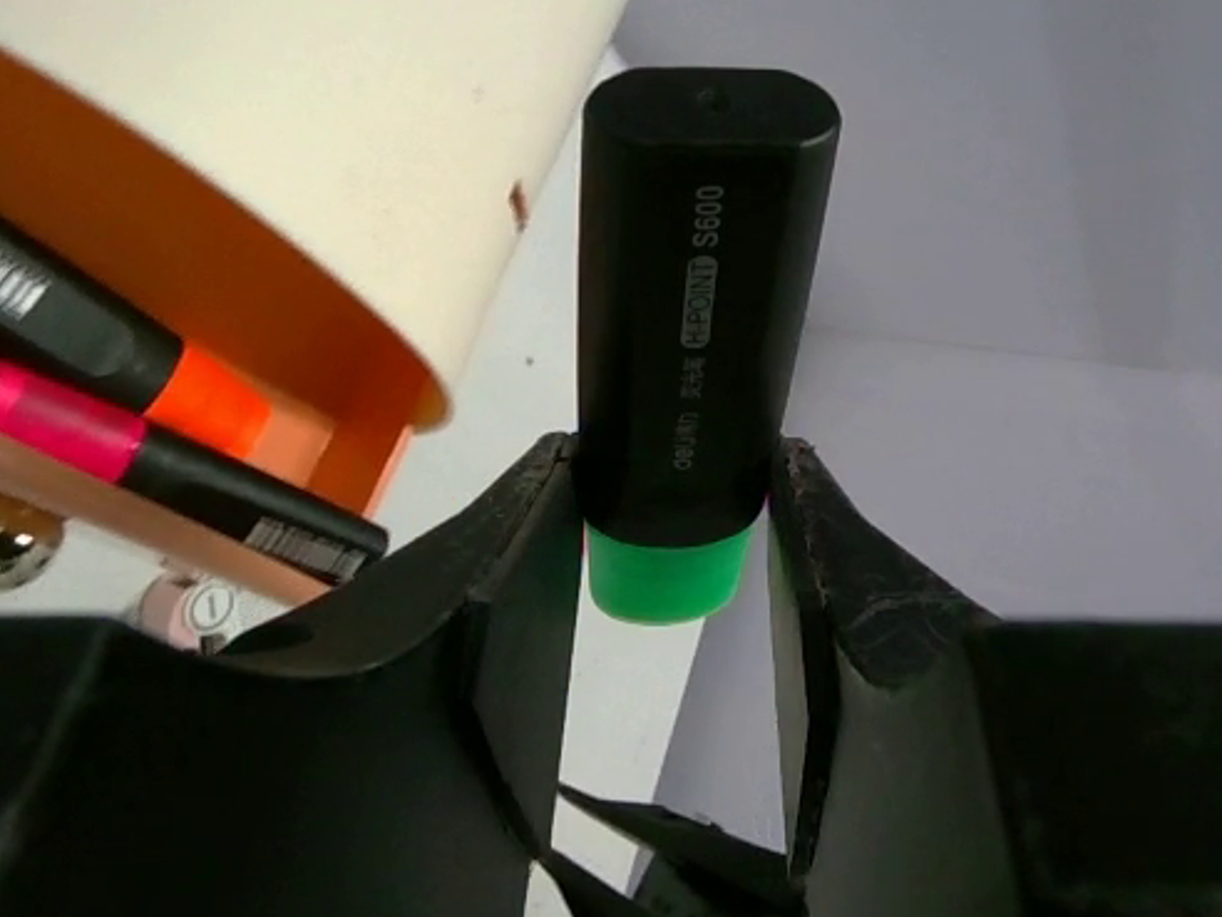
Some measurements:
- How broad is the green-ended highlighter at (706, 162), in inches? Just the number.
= 1.0
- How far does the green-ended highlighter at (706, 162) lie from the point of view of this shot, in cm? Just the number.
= 9.9
